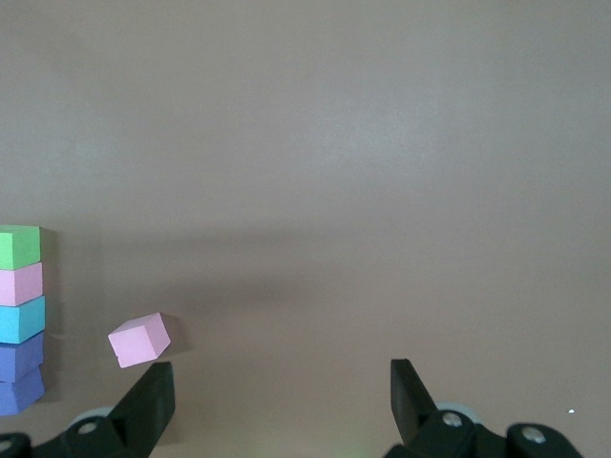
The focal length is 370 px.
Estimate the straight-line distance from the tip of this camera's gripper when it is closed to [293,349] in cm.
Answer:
51.0

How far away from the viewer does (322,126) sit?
592mm

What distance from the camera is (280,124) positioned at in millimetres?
593

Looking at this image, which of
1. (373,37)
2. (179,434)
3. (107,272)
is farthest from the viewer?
(179,434)

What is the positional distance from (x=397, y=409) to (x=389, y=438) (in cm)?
63.0

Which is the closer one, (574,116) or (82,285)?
(574,116)

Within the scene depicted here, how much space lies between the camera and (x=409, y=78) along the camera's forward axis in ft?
1.891

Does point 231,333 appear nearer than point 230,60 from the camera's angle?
No

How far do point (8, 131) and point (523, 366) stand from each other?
0.963 m

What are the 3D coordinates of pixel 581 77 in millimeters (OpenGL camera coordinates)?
(425, 237, -568)

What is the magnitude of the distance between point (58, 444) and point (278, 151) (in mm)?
532

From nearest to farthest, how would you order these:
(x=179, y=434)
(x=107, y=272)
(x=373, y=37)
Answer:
(x=373, y=37) < (x=107, y=272) < (x=179, y=434)

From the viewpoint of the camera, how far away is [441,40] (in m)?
0.566

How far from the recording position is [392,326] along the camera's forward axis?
64.0 cm

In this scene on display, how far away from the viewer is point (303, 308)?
639 millimetres

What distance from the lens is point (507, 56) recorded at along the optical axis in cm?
56.7

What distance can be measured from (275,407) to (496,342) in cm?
41.0

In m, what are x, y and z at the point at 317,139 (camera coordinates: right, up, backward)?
(0.015, 0.146, -0.595)

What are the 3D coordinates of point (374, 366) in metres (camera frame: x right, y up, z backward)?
(0.118, -0.242, -0.652)

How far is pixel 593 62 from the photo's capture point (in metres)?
0.564

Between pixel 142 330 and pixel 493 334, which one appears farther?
pixel 493 334

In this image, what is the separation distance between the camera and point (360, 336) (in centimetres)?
64.4

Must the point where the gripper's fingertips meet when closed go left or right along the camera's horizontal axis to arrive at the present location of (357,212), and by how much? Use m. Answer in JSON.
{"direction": "right", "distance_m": 0.093}

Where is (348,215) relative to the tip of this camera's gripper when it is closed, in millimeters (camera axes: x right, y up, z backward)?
(79, 85, -449)

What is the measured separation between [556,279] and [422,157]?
30.9 centimetres

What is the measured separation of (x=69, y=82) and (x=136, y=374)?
0.510 metres

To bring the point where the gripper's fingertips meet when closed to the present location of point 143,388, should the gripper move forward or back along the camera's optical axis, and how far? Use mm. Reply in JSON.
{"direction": "back", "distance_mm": 32}
